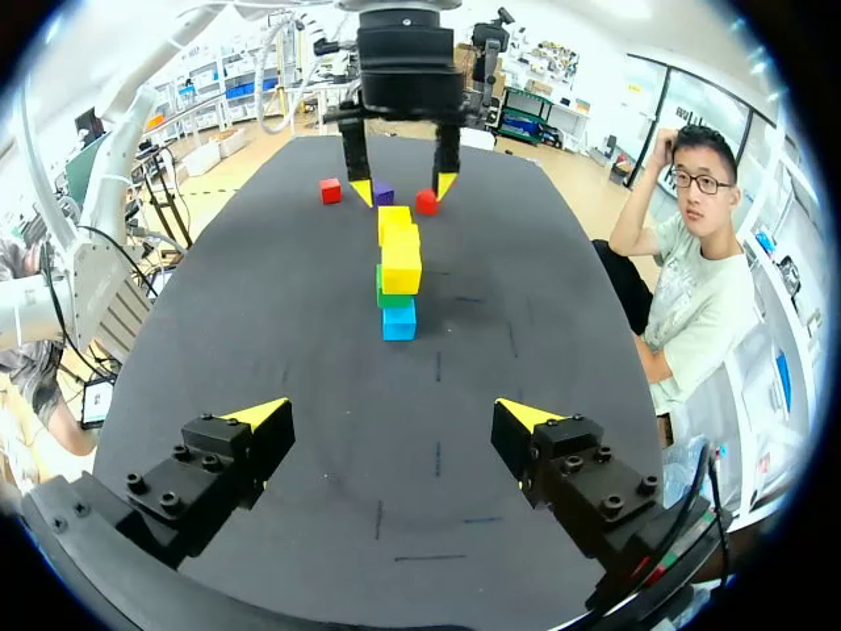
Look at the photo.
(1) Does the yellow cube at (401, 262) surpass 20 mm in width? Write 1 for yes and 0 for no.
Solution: 1
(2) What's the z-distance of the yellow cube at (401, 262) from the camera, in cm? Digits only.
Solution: 21.5
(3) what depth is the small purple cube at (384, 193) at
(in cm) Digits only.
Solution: 39.1
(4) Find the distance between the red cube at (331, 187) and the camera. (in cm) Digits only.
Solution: 40.0
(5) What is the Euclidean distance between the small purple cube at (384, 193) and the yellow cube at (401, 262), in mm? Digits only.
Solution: 222
